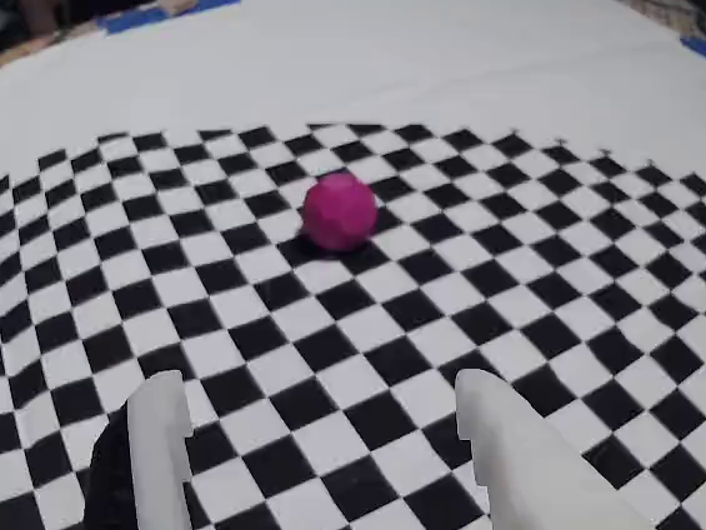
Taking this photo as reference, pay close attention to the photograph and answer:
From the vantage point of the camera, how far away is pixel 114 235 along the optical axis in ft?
1.015

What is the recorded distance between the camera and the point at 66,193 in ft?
1.109

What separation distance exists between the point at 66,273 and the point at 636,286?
262 millimetres

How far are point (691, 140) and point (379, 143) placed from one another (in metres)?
0.205

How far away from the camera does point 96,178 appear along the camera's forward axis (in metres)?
0.344

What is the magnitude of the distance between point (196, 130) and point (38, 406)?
20.6 centimetres

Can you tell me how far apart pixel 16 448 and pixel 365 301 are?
159mm

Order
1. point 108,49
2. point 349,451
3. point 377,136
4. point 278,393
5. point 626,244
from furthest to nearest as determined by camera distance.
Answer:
point 108,49, point 377,136, point 626,244, point 278,393, point 349,451

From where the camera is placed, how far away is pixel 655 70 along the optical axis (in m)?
0.475

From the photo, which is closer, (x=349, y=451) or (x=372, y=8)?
(x=349, y=451)

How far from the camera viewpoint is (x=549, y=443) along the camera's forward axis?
0.300ft

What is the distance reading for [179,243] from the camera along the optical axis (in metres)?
0.309

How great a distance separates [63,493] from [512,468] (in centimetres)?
18.4

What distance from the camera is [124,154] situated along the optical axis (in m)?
0.361

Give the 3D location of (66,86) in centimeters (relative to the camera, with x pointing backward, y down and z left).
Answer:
(-44.0, -13.0, 21.1)

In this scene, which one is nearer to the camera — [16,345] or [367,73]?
[16,345]

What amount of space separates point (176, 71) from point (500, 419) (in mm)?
413

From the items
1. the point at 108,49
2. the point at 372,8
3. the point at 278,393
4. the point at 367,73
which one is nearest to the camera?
the point at 278,393

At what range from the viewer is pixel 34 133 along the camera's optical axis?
1.291ft

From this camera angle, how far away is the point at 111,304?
277 millimetres

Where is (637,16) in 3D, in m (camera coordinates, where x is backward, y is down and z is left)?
(-0.577, -0.244, -0.273)

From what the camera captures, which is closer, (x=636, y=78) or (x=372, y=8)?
(x=636, y=78)

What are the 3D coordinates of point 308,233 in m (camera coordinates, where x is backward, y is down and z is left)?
(-0.302, -0.014, 0.020)
